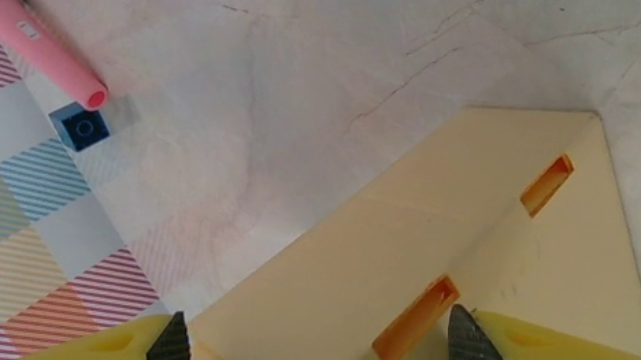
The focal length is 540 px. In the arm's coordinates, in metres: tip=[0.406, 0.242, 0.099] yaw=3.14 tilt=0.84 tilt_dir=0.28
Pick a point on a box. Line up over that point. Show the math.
Box: pixel (454, 245)
Spot straight below the gripper: (372, 293)
Gap right in the image ≈ 0.004 m
Gap up in the image ≈ 0.000 m
Image right, in the arm's axes = (cos(yaw), sin(yaw)) = (cos(3.14), sin(3.14)) = (-1.000, 0.002)
Image up, in the arm's axes = (-sin(yaw), cos(yaw)) = (-0.002, -1.000)
Move = gap right * image right + gap up * image up = 0.004 * (-1.000, 0.002) + 0.000 * (-0.002, -1.000) = (-0.004, 0.000) m
Goal = tip + move = (0.406, 0.242) + (-0.004, 0.000) = (0.402, 0.242) m
Length of the move = sqrt((-0.004)^2 + 0.000^2) = 0.004 m
Lined up to begin with (within 0.02 m)? 0.004 < 0.02, so yes
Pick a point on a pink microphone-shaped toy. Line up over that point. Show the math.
Pink microphone-shaped toy: pixel (30, 40)
Spot straight below the gripper: (372, 293)
Gap right in the image ≈ -0.392 m
Gap up in the image ≈ -0.112 m, ignoring height (the point only appears above the landing spot because of the viewpoint)
Image right, in the arm's axes = (cos(yaw), sin(yaw)) = (cos(3.14), sin(3.14)) = (-1.000, 0.002)
Image up, in the arm's axes = (-sin(yaw), cos(yaw)) = (-0.002, -1.000)
Move = gap right * image right + gap up * image up = -0.392 * (-1.000, 0.002) + (-0.112) * (-0.002, -1.000) = (0.392, 0.111) m
Goal = tip + move = (0.406, 0.242) + (0.392, 0.111) = (0.798, 0.353) m
Length of the move = sqrt(0.392^2 + 0.111^2) = 0.407 m
Lined up to begin with (within 0.02 m)? 0.407 >= 0.02, so no
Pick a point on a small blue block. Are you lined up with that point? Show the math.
Small blue block: pixel (81, 126)
Spot straight below the gripper: (372, 293)
Gap right in the image ≈ -0.368 m
Gap up in the image ≈ -0.189 m, ignoring height (the point only appears above the landing spot because of the viewpoint)
Image right, in the arm's axes = (cos(yaw), sin(yaw)) = (cos(3.14), sin(3.14)) = (-1.000, 0.002)
Image up, in the arm's axes = (-sin(yaw), cos(yaw)) = (-0.002, -1.000)
Move = gap right * image right + gap up * image up = -0.368 * (-1.000, 0.002) + (-0.189) * (-0.002, -1.000) = (0.368, 0.188) m
Goal = tip + move = (0.406, 0.242) + (0.368, 0.188) = (0.774, 0.430) m
Length of the move = sqrt(0.368^2 + 0.188^2) = 0.413 m
Lined up (within 0.02 m)? 0.413 >= 0.02, so no
